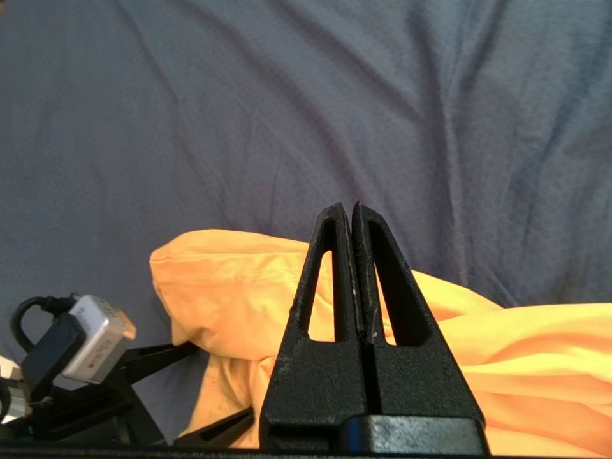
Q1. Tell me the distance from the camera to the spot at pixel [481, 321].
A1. 11.1in

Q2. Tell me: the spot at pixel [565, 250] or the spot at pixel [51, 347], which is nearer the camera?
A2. the spot at pixel [51, 347]

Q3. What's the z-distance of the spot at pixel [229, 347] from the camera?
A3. 13.3in

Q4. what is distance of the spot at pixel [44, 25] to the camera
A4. 22.5in

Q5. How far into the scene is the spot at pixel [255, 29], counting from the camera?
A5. 18.2in

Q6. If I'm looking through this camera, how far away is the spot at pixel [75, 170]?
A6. 19.3in

